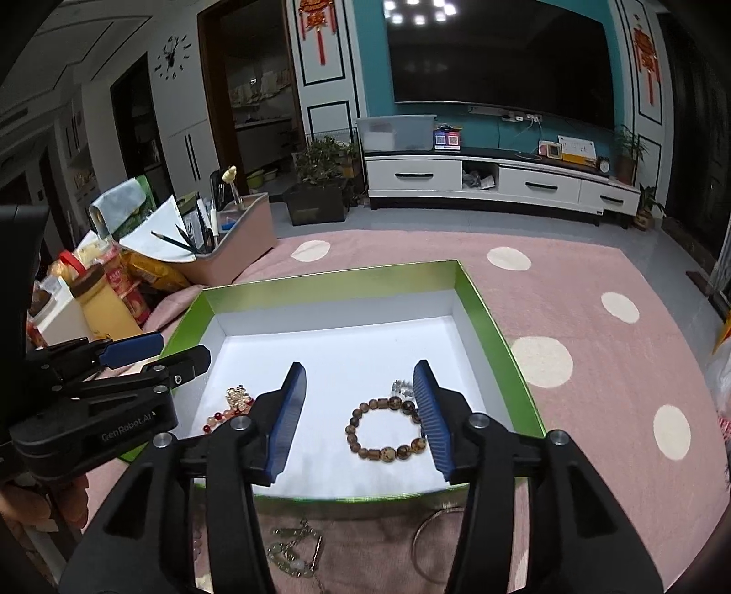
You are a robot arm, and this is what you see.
From where this photo was taken, how far away is the pink dotted cloth located at (594,366) (cm)? Just the number.
21.2
What distance is the spot at (265,236) from the camera at (cm)? Just the number.
48.1
depth of the spot at (574,219)
I need it in cm. Just the number.
147.5
In terms of distance to the camera, which is greater: the spot at (181,172) or the spot at (468,411)?
spot at (181,172)
quick check: the spot at (243,77) or the spot at (537,240) closer to cam?
spot at (537,240)
